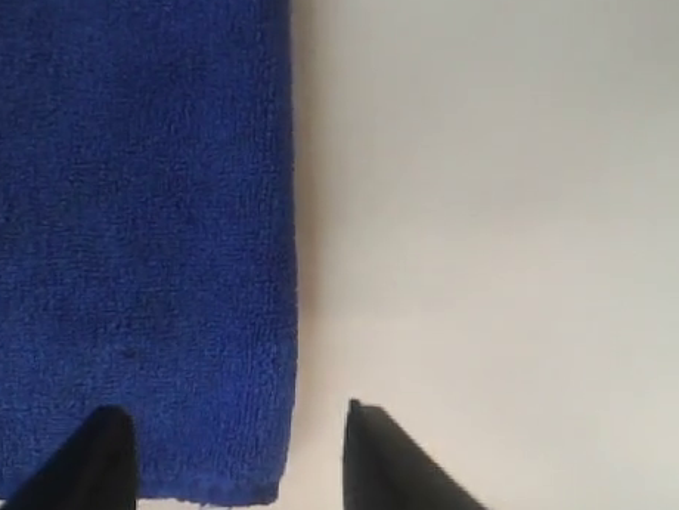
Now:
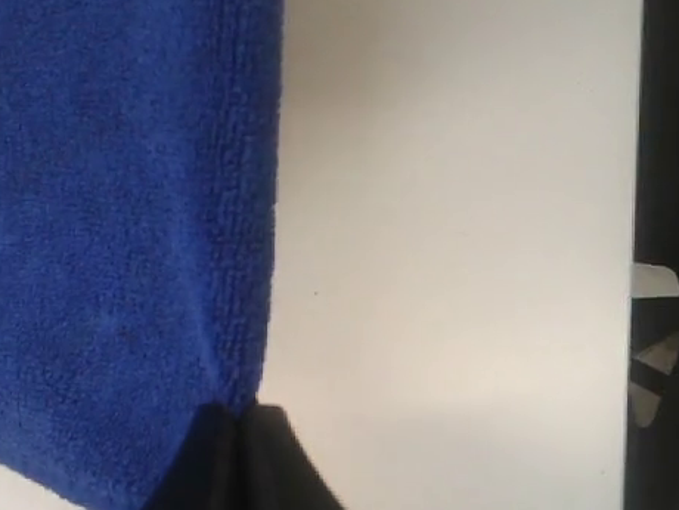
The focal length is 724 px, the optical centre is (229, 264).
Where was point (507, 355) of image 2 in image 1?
out of view
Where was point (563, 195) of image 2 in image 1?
out of view
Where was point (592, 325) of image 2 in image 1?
out of view
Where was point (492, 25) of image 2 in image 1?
out of view
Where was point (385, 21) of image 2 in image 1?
out of view
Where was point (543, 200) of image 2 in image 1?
out of view
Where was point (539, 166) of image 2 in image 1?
out of view
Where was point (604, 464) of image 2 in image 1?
out of view
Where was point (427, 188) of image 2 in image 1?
out of view
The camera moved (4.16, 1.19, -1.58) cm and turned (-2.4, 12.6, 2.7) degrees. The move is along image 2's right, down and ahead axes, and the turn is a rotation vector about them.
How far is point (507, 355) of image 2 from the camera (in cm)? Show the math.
Same point in image 1: out of view, so can't triangulate
Depth by eye ≈ 24.0 cm
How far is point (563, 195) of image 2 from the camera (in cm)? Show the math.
Same point in image 1: out of view, so can't triangulate
Depth by eye ≈ 23.3 cm
